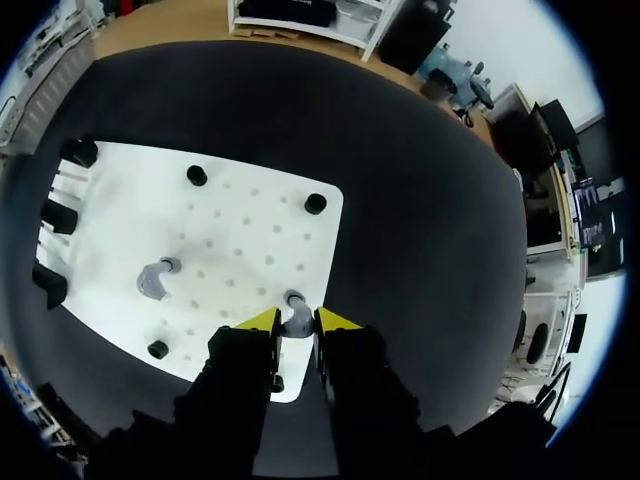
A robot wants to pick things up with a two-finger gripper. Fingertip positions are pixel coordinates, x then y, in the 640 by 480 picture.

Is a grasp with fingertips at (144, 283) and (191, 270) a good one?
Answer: Yes

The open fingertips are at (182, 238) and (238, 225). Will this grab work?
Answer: No

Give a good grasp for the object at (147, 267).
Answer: [[169, 227], [169, 326]]

